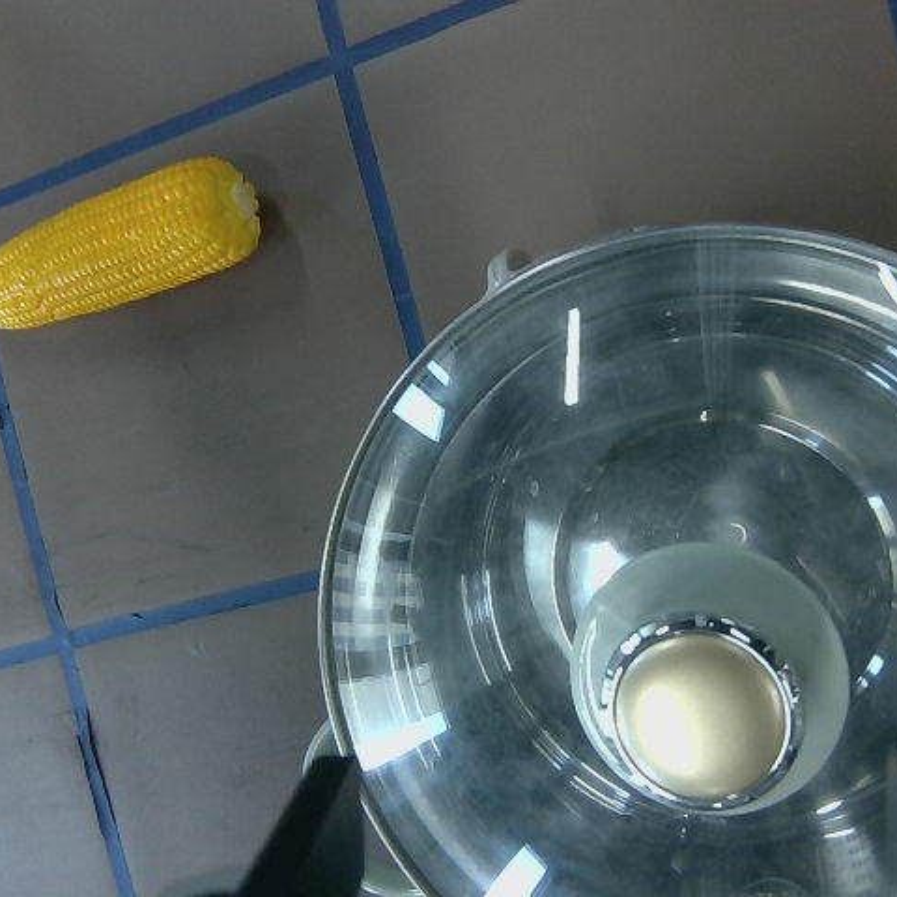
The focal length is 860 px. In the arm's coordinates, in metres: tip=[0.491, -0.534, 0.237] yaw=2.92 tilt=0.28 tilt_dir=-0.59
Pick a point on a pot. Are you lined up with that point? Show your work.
Pot: at (729, 512)
Going straight down, the gripper lands at: (647, 713)
Offset right in the picture ≈ 0.009 m
Offset up in the picture ≈ 0.033 m
Picture right, in the arm's axes = (cos(yaw), sin(yaw)) = (cos(2.92), sin(2.92)) = (-0.976, 0.220)
Picture up, in the arm's axes = (-sin(yaw), cos(yaw)) = (-0.220, -0.976)
Move = offset right × picture right + offset up × picture up = 0.009 × (-0.976, 0.220) + 0.033 × (-0.220, -0.976) = (-0.016, -0.030) m
Target = tip + move = (0.491, -0.534) + (-0.016, -0.030) = (0.475, -0.564) m
Distance to move = √((-0.016)² + (-0.030)²) = 0.034 m
Lined up (within 0.02 m)? 0.034 ≥ 0.02, so no
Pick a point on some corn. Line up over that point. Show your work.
Corn: at (182, 223)
Going straight down, the gripper lands at: (647, 713)
Offset right in the picture ≈ -0.227 m
Offset up in the picture ≈ 0.163 m
Picture right, in the arm's axes = (cos(yaw), sin(yaw)) = (cos(2.92), sin(2.92)) = (-0.976, 0.220)
Picture up, in the arm's axes = (-sin(yaw), cos(yaw)) = (-0.220, -0.976)
Move = offset right × picture right + offset up × picture up = -0.227 × (-0.976, 0.220) + 0.163 × (-0.220, -0.976) = (0.186, -0.209) m
Target = tip + move = (0.491, -0.534) + (0.186, -0.209) = (0.677, -0.743) m
Distance to move = √(0.186² + (-0.209)²) = 0.280 m
Lined up before the move (within 0.02 m)? 0.280 ≥ 0.02, so no
